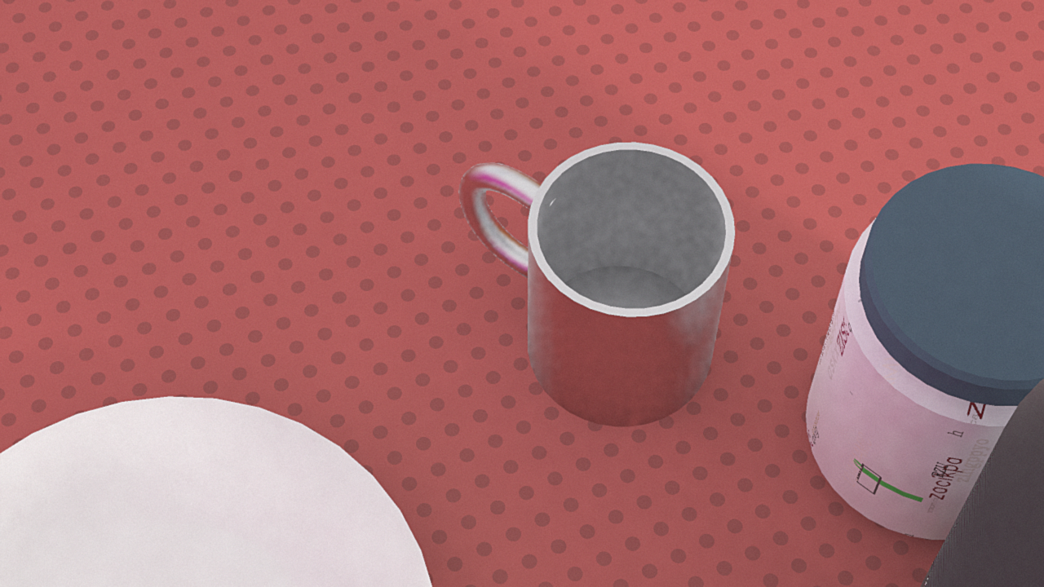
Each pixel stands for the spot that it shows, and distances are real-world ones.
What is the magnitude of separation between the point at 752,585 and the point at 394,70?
26.2 cm

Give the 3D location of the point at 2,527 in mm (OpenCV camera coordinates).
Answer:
(-180, 81, 619)

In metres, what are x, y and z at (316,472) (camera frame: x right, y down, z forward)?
(-0.072, 0.063, 0.625)

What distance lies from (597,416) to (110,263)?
19.9cm

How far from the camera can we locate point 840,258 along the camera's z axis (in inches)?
27.19

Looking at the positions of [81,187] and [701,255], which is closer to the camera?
[701,255]

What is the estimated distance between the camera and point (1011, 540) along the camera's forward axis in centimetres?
37.8

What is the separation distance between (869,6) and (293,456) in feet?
1.034

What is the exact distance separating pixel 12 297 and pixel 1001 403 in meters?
0.369

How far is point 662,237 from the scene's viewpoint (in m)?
0.659

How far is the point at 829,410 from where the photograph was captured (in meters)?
0.609

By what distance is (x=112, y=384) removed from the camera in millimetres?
663

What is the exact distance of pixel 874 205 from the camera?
0.703 meters

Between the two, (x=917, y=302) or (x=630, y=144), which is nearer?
(x=917, y=302)

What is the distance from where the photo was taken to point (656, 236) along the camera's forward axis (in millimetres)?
661

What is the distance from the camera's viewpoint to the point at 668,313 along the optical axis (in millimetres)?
586

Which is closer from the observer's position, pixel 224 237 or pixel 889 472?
pixel 889 472
